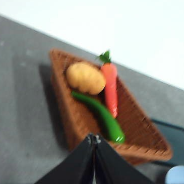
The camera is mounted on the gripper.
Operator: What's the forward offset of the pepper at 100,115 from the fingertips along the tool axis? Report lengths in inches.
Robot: 11 inches
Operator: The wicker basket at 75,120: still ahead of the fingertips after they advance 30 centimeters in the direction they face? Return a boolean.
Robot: False
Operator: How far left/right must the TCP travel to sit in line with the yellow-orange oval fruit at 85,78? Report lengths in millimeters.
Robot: Left by 17 millimeters
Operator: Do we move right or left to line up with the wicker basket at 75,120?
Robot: Left
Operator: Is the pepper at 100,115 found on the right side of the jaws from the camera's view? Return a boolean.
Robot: True
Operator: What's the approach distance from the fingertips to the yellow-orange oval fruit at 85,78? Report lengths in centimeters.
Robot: 36 centimeters
